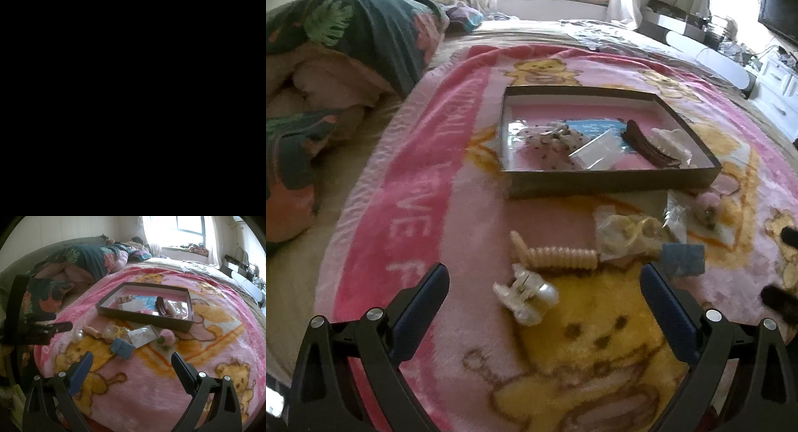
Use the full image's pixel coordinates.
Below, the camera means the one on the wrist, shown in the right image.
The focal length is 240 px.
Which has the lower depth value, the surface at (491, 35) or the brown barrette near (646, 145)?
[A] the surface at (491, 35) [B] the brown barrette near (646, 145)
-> B
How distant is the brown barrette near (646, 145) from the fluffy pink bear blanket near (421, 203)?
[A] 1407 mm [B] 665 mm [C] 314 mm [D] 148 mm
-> C
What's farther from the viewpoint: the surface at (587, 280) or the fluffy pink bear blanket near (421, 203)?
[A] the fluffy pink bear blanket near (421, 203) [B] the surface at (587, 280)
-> A
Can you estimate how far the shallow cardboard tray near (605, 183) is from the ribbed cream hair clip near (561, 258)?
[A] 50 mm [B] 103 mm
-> B
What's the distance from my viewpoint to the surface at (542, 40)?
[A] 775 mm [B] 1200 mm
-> A
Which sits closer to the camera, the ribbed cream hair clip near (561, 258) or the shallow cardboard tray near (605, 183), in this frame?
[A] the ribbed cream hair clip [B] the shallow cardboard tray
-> A
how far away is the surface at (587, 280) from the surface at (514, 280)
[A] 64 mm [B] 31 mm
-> A
